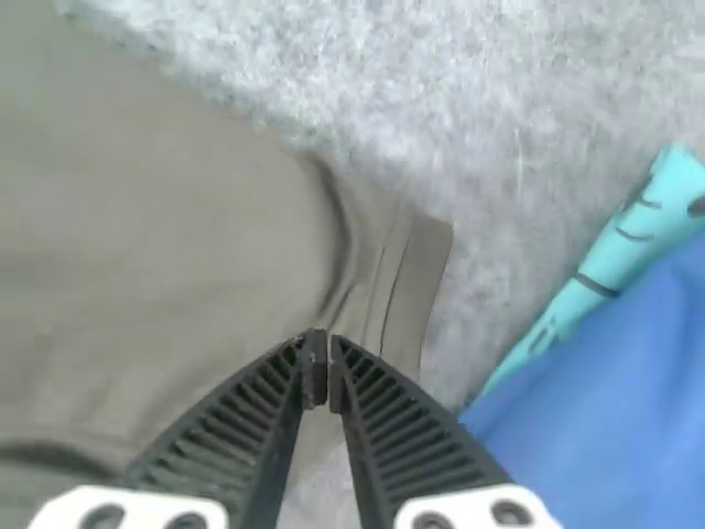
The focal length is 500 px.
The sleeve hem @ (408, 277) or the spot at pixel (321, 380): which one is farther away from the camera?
The sleeve hem @ (408, 277).

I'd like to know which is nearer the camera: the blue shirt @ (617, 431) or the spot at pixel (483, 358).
The blue shirt @ (617, 431).

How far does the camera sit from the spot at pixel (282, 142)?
18.5 centimeters.

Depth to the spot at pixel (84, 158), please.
17.8 centimeters.

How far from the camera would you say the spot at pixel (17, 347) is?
18.3 centimeters.

